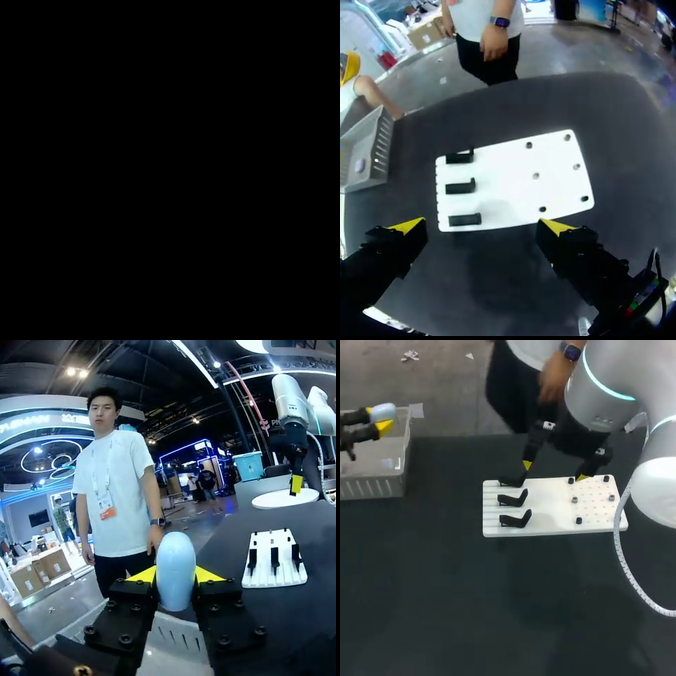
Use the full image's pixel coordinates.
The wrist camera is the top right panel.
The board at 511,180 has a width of 6.2 inches.
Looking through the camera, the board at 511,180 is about 10.6 inches away.
